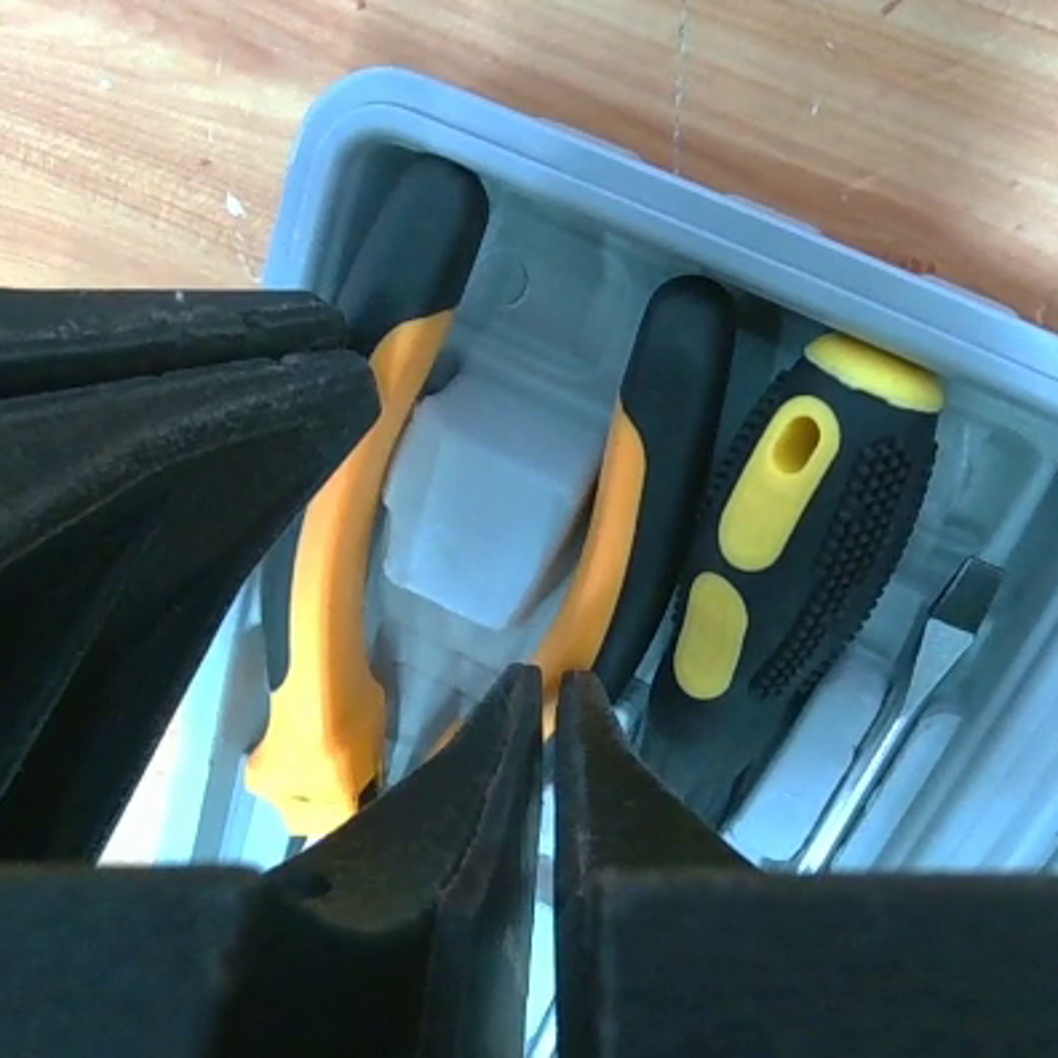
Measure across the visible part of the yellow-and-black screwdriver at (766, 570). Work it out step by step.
Actual span ≈ 2.4 cm
Endpoints: (696, 536), (864, 619)
Span in pixels = √((864 - 696)² + (619 - 536)²) = 187 px
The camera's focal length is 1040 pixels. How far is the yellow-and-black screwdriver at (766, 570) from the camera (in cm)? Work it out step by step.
Distance from the camera = focal length × actual span / span in pixels = 1040 × 2.4 / 187 = 13.3 cm
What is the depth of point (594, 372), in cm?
15.0
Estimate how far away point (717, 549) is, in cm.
13.1
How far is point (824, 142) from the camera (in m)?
0.135
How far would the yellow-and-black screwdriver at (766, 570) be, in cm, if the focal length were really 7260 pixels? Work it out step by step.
Distance from the camera = focal length × actual span / span in pixels = 7260 × 2.4 / 187 = 93.2 cm
